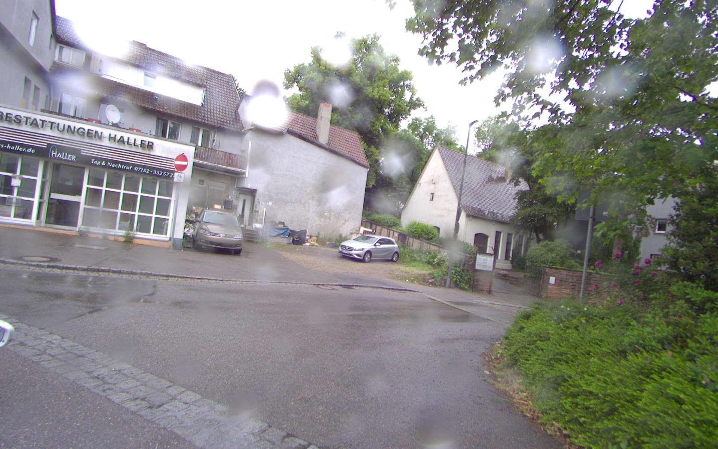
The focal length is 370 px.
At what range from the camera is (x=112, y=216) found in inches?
521

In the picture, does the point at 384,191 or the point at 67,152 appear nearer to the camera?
the point at 67,152

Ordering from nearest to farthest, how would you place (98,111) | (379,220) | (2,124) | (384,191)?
(2,124) < (98,111) < (379,220) < (384,191)

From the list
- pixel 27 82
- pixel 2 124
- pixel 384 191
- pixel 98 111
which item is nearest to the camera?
pixel 2 124

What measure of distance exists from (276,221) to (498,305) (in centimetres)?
1583

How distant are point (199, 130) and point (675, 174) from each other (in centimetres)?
2495

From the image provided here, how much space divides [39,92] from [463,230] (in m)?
27.9

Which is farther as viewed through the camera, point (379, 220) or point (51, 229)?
point (379, 220)

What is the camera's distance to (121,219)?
43.8 ft

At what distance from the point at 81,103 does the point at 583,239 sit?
37.3 metres

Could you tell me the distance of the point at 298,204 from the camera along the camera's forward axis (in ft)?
86.2

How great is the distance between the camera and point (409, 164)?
61009 millimetres

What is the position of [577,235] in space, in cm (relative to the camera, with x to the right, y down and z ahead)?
(1900, 12, 3232)

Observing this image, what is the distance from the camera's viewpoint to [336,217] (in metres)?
27.8

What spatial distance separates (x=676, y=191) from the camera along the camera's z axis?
16.0 feet

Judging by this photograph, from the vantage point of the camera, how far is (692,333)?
3.56 m

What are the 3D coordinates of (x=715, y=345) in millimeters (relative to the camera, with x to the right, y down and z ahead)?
(3115, 939, 3238)

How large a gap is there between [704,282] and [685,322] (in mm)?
925

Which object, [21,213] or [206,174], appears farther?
[206,174]

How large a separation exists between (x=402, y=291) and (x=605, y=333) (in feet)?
32.6

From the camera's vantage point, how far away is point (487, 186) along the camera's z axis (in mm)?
34587

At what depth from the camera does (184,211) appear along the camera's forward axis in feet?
45.7

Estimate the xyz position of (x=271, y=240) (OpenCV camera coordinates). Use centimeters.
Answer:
(-549, 37, 2276)
